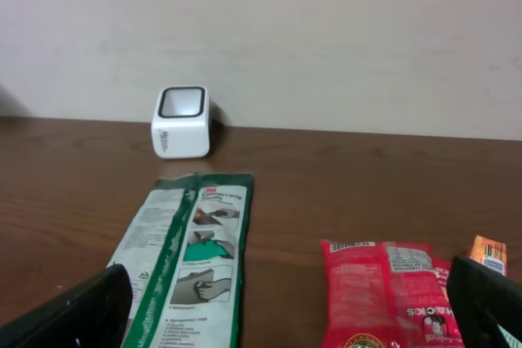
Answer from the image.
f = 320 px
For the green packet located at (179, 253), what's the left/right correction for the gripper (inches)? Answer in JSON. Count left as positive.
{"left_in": 4.1}
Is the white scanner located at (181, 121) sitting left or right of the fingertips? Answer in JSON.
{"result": "left"}
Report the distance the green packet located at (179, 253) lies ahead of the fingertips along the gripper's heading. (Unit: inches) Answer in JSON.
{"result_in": 7.1}
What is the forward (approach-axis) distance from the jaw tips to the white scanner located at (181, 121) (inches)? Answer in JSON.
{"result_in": 15.4}
